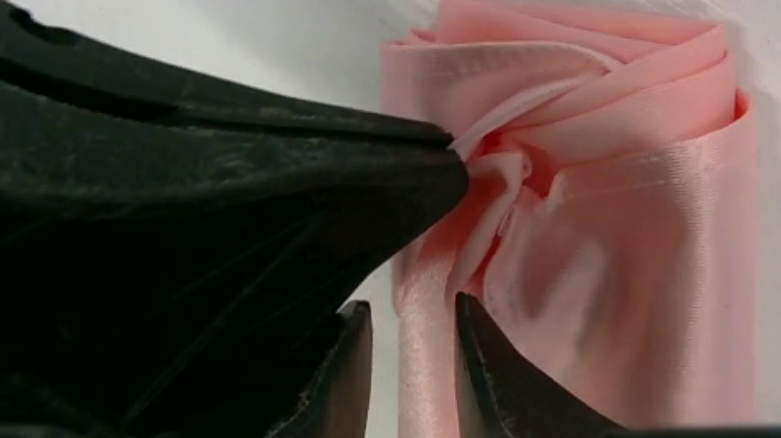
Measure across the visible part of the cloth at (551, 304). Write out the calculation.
Actual span ≈ 8.0 cm
Edges: (397, 310), (753, 297)
Span in the image = √((753 − 397)² + (310 − 297)²) = 356 px
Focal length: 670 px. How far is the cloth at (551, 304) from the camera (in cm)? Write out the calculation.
Depth = focal length × actual span ÷ span in the image = 670 × 8.0 ÷ 356 = 15.1 cm
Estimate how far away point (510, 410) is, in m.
0.08
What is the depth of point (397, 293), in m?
0.17
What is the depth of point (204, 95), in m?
0.10
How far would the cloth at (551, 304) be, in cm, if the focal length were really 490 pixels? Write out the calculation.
Depth = focal length × actual span ÷ span in the image = 490 × 8.0 ÷ 356 = 11.0 cm
